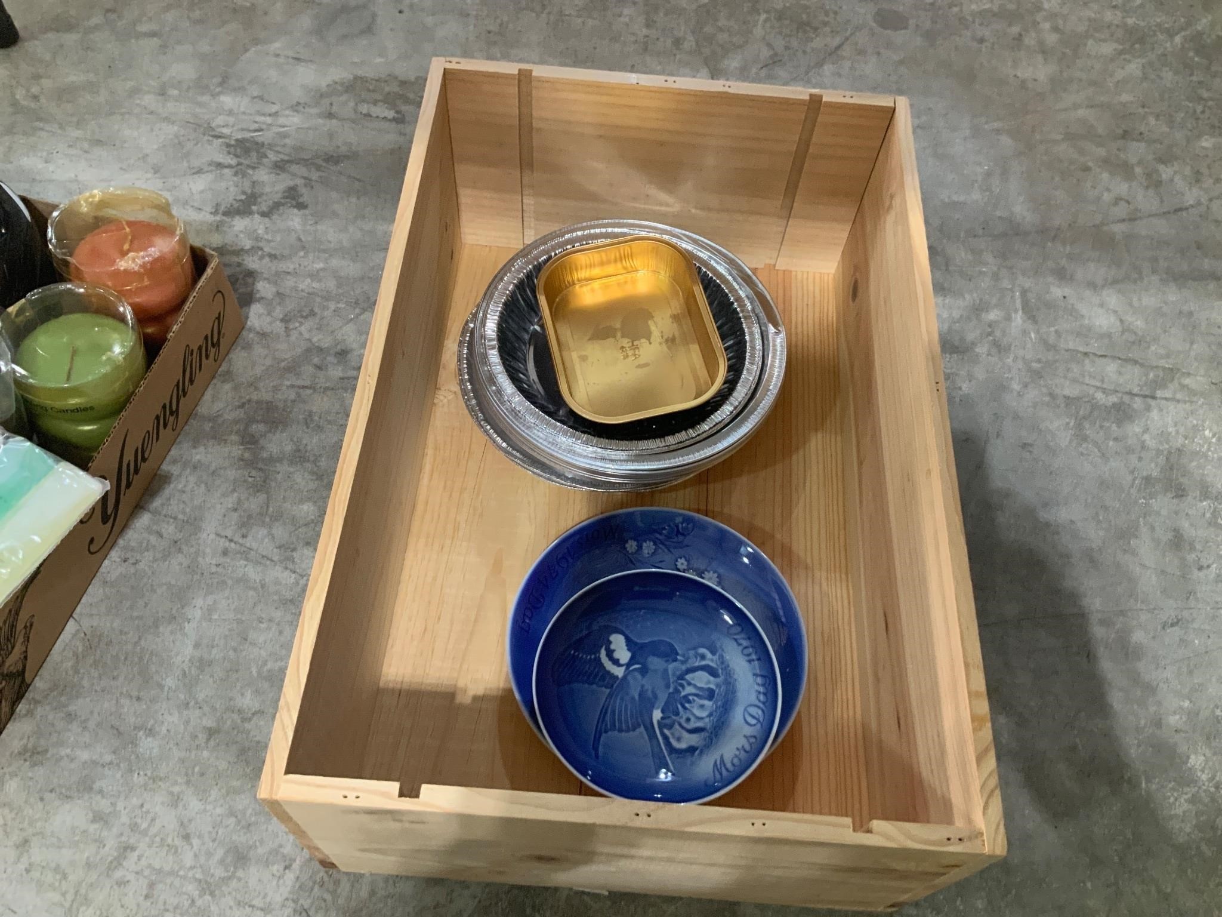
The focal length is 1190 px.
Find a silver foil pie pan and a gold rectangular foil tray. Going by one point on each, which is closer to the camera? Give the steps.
Silver foil pie pan: pixel (608, 450), depth: about 71.3 cm
Gold rectangular foil tray: pixel (629, 329), depth: about 79.1 cm
Comparison: 71.3 < 79.1
Closer to the camera: silver foil pie pan
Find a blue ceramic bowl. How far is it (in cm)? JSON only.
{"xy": [659, 553], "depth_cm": 75.0}
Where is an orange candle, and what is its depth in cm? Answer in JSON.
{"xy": [137, 265], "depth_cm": 86.4}
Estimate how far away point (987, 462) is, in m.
0.951
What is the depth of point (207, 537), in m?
0.870
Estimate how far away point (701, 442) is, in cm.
72.7
